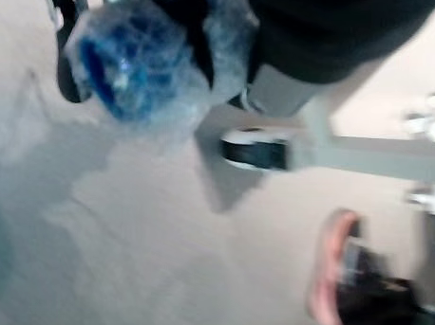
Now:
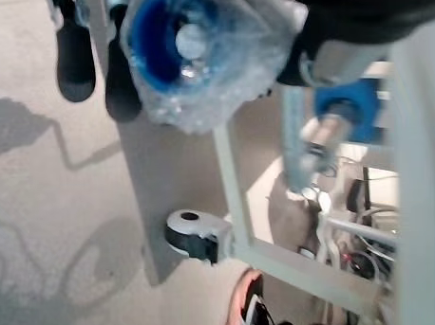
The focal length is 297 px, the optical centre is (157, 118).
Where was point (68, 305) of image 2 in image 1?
[115, 222]
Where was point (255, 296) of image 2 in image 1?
[350, 237]
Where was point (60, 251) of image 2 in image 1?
[97, 162]
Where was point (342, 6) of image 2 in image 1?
on the gripper
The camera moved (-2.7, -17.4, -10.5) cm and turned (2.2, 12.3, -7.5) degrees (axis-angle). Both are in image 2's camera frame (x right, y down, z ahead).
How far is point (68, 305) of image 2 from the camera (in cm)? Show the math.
Match in image 1: (115, 222)
Lens distortion: small
With the camera's turn undone = (115, 222) rotated by (-2.2, -12.3, 7.5) degrees = (30, 231)
Disparity in y = 231 - 305 = -74 px
Pixels from centre = 231 - 118 = 113 px
Depth = (focal length * move down - pixels from centre * move ahead) / disparity = (297 * (-17.4) - 113 * (-10.5)) / (-74) = (-5167.8 - (-1186.5)) / (-74) = -3981.3 / (-74) = 53.8 cm
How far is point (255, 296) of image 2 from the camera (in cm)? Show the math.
Match in image 1: (350, 237)
Lens distortion: small
With the camera's turn undone = (350, 237) rotated by (-2.2, -12.3, 7.5) degrees = (256, 256)
Disparity in y = 256 - 296 = -40 px
Pixels from centre = 256 - 118 = 138 px
Depth = (focal length * move down - pixels from centre * move ahead) / disparity = (297 * (-17.4) - 138 * (-10.5)) / (-40) = (-5167.8 - (-1449)) / (-40) = -3718.8 / (-40) = 93.0 cm
